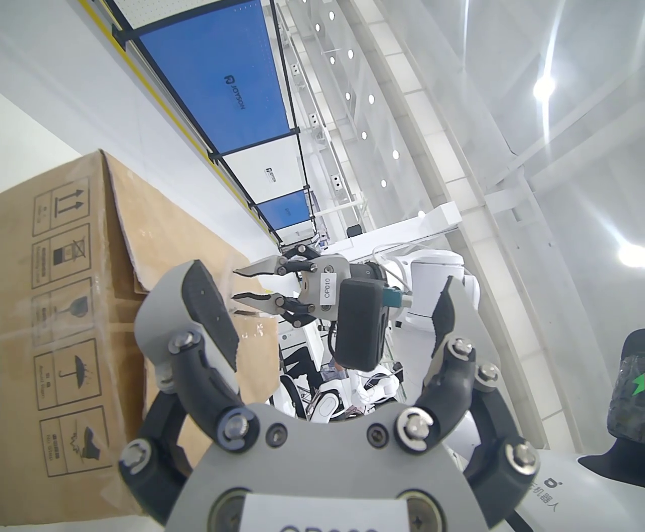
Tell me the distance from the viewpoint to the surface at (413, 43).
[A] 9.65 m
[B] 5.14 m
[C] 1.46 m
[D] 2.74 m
B
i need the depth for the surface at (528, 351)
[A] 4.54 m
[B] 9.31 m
A
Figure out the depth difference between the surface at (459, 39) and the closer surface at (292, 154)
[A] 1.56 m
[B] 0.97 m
B
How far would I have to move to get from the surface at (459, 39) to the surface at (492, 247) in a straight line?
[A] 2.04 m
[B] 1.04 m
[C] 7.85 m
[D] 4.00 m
D
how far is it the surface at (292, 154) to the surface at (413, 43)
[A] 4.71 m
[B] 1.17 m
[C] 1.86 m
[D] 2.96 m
A
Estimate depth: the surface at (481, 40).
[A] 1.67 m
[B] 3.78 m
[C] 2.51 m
B
